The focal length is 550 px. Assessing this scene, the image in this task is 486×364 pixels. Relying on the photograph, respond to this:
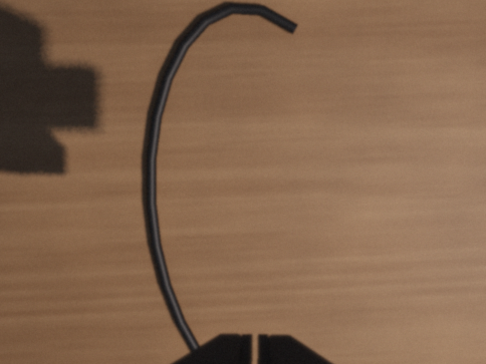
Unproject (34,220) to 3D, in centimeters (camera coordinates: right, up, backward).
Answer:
(-8.1, -1.5, -21.6)

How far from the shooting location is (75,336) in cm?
22.4

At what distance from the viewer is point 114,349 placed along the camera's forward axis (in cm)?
22.5

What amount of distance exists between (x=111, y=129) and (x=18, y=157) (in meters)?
0.037

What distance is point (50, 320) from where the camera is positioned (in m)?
0.223

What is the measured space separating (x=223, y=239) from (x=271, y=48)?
2.99 inches

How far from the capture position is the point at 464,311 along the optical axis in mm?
222

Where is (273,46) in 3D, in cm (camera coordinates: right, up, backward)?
(1.2, 5.1, -20.4)

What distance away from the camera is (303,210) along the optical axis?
215mm

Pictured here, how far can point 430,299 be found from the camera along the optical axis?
0.221m

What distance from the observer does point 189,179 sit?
21.3 centimetres

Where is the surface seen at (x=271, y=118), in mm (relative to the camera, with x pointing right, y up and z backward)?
(11, 24, -209)

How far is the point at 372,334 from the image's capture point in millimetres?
224

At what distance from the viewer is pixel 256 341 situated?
0.735 ft
